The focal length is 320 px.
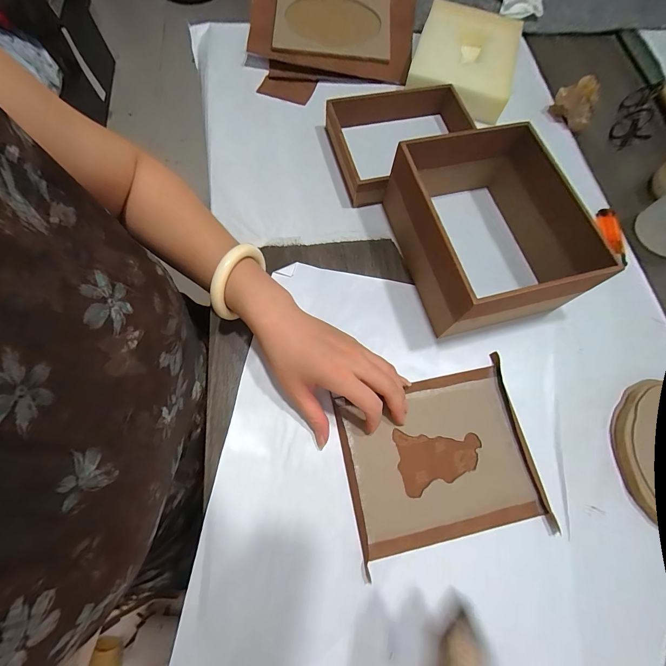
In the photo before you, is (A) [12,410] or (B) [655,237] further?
(B) [655,237]

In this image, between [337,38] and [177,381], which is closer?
[177,381]

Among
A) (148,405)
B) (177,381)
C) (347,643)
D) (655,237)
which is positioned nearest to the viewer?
(148,405)

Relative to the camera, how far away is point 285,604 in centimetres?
28.1

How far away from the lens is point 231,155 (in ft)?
2.13

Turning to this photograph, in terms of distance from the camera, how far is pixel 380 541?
0.30 metres

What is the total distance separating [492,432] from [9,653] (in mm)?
366

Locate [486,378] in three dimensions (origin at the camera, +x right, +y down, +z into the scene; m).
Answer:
(0.172, 0.050, 0.358)

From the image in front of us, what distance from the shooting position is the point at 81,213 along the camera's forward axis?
0.19 metres

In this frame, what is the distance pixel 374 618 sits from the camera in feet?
0.92

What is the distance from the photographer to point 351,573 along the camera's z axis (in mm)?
291

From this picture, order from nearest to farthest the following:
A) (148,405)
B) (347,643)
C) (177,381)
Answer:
(148,405), (177,381), (347,643)

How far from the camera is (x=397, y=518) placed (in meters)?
0.31

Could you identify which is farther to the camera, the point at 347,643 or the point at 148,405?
the point at 347,643

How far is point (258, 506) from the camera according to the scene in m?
0.30

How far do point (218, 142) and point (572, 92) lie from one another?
2.016 feet

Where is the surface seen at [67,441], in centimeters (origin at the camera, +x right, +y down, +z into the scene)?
(-13.6, 5.6, 16.4)

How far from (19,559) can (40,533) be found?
1.1 centimetres

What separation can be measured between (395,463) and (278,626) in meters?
0.17

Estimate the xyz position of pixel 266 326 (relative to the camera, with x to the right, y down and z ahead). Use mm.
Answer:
(-62, -6, 299)

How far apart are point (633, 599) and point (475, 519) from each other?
5.77 inches

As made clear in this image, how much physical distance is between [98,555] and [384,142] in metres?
0.61

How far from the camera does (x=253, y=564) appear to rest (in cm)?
29.0
